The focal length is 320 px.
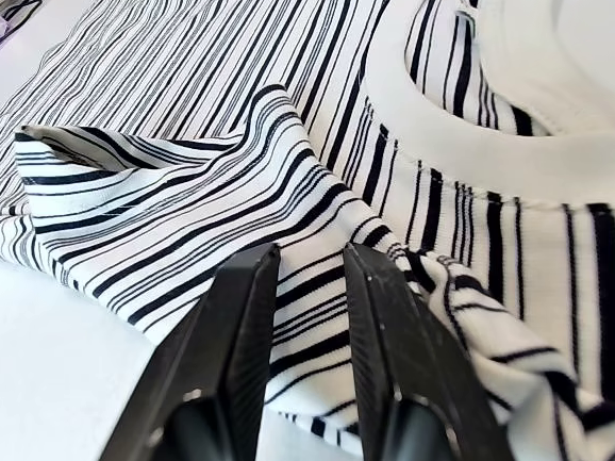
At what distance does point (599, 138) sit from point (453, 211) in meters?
0.042

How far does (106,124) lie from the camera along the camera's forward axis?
0.229 metres

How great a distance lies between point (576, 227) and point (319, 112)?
0.348ft

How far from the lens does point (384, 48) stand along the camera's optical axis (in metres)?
0.147

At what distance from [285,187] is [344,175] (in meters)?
0.023

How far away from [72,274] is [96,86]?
206 mm

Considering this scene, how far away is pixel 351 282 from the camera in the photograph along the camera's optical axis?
3.37 inches

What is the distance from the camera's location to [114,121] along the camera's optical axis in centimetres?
22.8

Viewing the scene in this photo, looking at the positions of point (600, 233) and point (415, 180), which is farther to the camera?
point (415, 180)

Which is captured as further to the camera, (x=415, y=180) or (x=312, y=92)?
(x=312, y=92)

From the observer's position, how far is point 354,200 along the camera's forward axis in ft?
0.348

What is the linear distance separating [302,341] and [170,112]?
0.577ft

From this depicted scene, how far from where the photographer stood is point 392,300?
0.221 ft

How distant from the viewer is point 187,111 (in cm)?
19.7

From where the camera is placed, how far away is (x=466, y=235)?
0.096 m

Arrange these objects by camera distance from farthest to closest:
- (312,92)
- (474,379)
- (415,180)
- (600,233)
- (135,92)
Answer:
(135,92)
(312,92)
(415,180)
(600,233)
(474,379)

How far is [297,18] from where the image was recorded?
0.200 meters

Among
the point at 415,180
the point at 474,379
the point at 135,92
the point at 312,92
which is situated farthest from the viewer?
the point at 135,92

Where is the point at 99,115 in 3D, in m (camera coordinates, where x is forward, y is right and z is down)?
(0.242, -0.150, -0.083)

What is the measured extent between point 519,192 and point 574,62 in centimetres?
5.3

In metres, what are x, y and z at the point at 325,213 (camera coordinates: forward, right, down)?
(0.109, 0.006, -0.006)

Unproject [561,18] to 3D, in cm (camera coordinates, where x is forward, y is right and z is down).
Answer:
(11.6, 9.4, -7.8)

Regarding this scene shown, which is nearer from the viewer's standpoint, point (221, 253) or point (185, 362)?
point (185, 362)
